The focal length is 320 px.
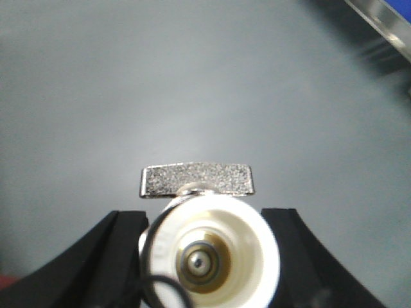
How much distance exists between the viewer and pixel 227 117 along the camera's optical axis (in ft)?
4.705

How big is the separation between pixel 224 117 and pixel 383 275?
32.41 inches

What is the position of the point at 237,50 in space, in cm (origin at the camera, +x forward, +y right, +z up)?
(161.7, 20.3, 45.7)

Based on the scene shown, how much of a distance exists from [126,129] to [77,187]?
290mm

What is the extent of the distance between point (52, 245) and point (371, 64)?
152.1 centimetres

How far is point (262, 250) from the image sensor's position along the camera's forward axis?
96 mm

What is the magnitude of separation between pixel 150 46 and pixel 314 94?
2.688 ft

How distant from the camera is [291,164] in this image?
1.319 meters

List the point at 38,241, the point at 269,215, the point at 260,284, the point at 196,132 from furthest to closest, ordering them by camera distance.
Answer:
the point at 196,132 > the point at 38,241 > the point at 269,215 > the point at 260,284

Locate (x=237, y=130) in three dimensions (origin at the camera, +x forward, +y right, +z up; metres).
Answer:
(1.394, 0.176, 0.041)

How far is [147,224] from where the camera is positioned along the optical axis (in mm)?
117

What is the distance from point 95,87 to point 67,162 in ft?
1.141

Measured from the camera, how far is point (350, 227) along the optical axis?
1199 millimetres

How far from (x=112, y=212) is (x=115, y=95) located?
4.353ft

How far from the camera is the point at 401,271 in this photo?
3.270ft

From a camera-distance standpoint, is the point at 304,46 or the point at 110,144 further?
the point at 304,46

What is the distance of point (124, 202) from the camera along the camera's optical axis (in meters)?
1.171

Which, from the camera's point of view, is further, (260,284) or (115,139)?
(115,139)

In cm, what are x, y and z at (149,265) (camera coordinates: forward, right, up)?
(9.9, -1.5, -3.9)

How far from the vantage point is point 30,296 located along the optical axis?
74mm

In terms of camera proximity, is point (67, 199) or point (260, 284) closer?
point (260, 284)

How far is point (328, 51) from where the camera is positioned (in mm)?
1578

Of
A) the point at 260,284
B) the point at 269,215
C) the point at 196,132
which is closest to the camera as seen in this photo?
the point at 260,284
